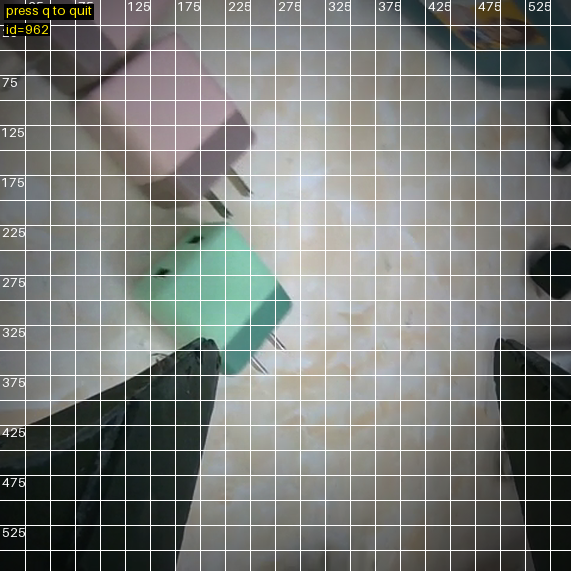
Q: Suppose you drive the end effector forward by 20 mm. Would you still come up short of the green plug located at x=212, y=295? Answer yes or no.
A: Yes.
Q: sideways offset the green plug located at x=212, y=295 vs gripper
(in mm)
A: 50 left
